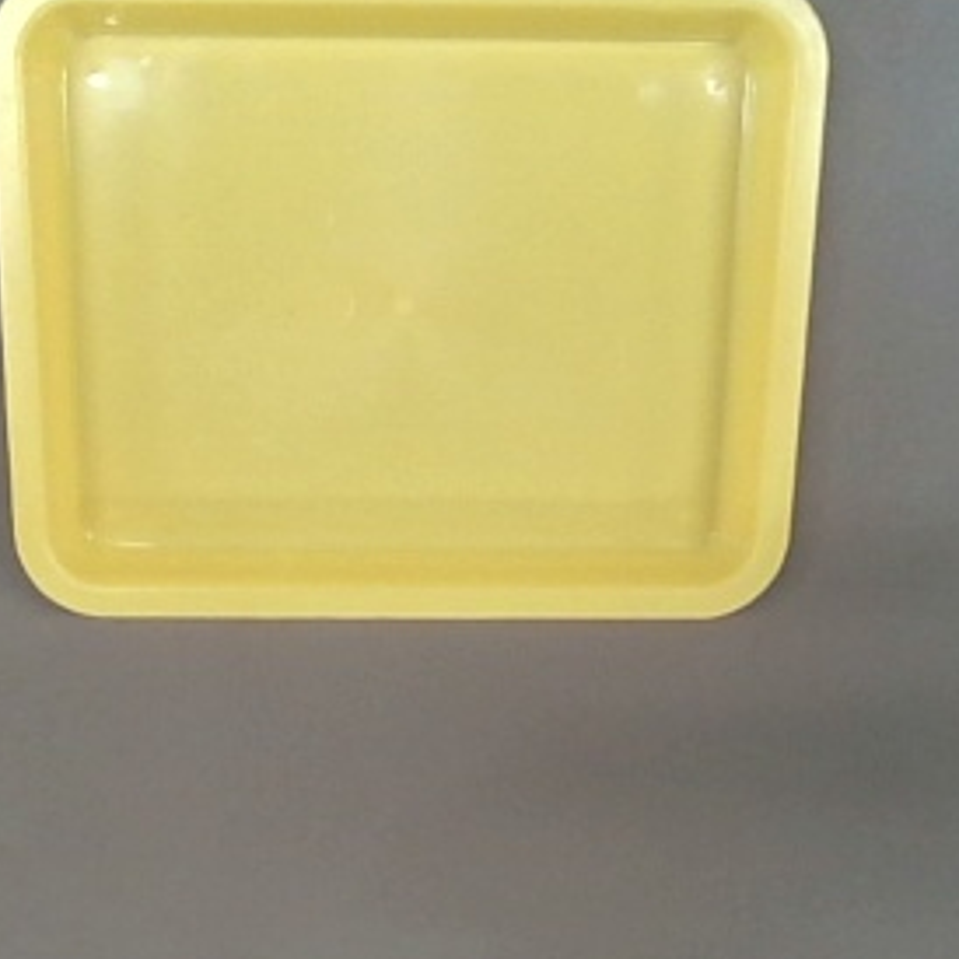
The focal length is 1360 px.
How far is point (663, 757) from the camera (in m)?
0.637
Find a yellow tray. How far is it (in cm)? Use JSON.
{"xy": [397, 285], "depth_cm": 58.2}
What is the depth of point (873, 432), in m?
0.599
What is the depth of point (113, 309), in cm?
58.4
